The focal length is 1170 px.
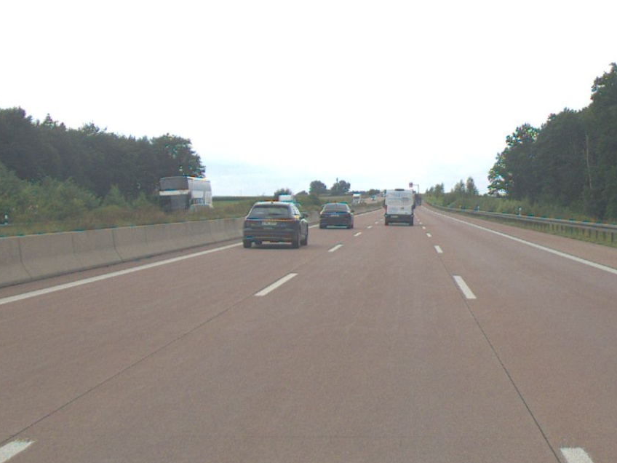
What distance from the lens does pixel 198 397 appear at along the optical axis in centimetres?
955

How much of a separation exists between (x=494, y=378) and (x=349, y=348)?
2530 mm

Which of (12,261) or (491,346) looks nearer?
(491,346)

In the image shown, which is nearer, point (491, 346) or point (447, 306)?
point (491, 346)

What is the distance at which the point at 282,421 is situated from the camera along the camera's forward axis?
845 centimetres

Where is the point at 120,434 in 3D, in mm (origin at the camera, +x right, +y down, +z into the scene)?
(-1226, 1272, 8032)

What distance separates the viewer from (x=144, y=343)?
13198 millimetres

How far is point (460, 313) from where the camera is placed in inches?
650

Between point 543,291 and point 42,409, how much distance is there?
13059 mm

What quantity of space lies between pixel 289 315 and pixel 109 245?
1375 centimetres

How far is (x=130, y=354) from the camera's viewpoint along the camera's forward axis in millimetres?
12149

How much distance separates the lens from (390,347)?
41.5 feet

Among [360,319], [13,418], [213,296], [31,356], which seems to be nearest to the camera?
[13,418]

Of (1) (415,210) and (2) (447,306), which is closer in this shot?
(2) (447,306)

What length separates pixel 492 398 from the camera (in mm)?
9281

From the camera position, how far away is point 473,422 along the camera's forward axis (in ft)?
27.2

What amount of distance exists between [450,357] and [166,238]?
2465 centimetres

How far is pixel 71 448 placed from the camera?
762 cm

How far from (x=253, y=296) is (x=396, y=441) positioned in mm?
11623

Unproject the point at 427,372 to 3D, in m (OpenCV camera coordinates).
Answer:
(1.09, 1.24, 10.79)

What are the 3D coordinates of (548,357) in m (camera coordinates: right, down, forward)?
(2.43, 1.23, 11.76)

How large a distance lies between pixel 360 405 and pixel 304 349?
11.7 feet

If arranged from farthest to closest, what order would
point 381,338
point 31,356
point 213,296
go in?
point 213,296 → point 381,338 → point 31,356
